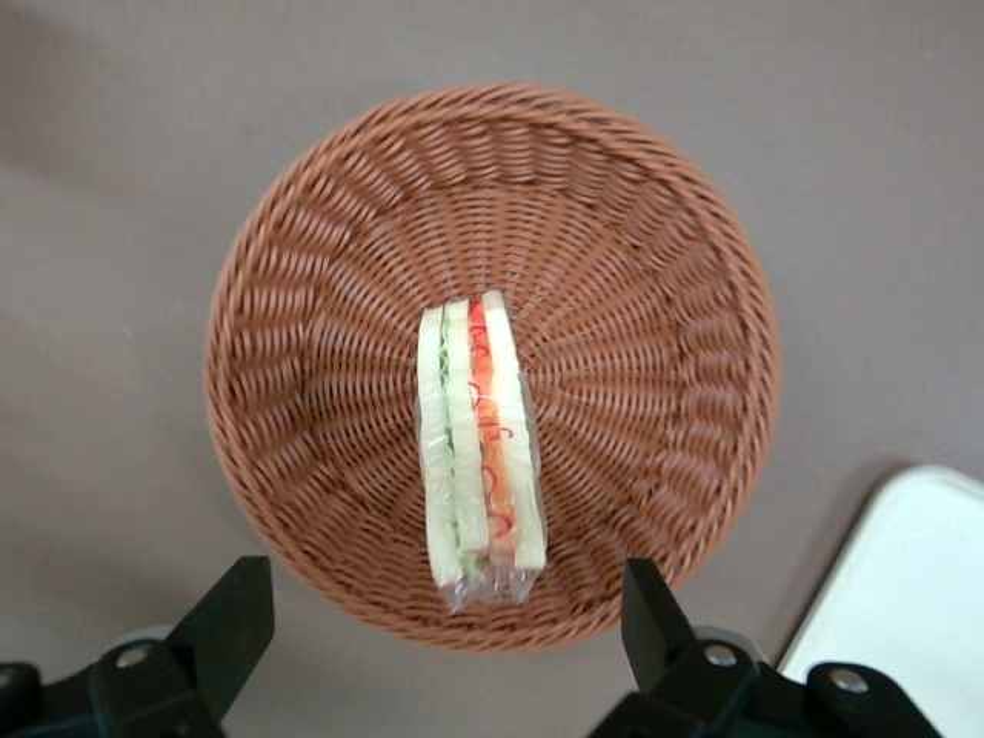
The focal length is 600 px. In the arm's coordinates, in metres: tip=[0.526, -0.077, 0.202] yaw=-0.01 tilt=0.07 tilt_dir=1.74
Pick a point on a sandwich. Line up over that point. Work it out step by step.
Sandwich: pixel (480, 446)
Where the gripper would land: (469, 476)
Error right in the picture ~ 0.004 m
Error up in the picture ~ 0.011 m
Picture right, in the arm's axes = (cos(yaw), sin(yaw)) = (cos(-0.01), sin(-0.01)) = (1.000, -0.010)
Picture up, in the arm's axes = (-sin(yaw), cos(yaw)) = (0.010, 1.000)
Move = error right * picture right + error up * picture up = 0.004 * (1.000, -0.010) + 0.011 * (0.010, 1.000) = (0.004, 0.011) m
New position = tip + move = (0.526, -0.077) + (0.004, 0.011) = (0.530, -0.066) m
Distance to move = sqrt(0.004**2 + 0.011**2) = 0.012 m
Already lined up (within 0.02 m)? 0.012 < 0.02, so yes
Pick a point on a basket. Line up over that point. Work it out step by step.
Basket: pixel (309, 308)
Where the gripper would land: (469, 476)
Error right in the picture ~ -0.096 m
Error up in the picture ~ 0.075 m
Picture right, in the arm's axes = (cos(yaw), sin(yaw)) = (cos(-0.01), sin(-0.01)) = (1.000, -0.010)
Picture up, in the arm's axes = (-sin(yaw), cos(yaw)) = (0.010, 1.000)
Move = error right * picture right + error up * picture up = -0.096 * (1.000, -0.010) + 0.075 * (0.010, 1.000) = (-0.095, 0.076) m
New position = tip + move = (0.526, -0.077) + (-0.095, 0.076) = (0.431, -0.001) m
Distance to move = sqrt((-0.095)**2 + 0.076**2) = 0.122 m
Already lined up (within 0.02 m)? 0.122 >= 0.02, so no
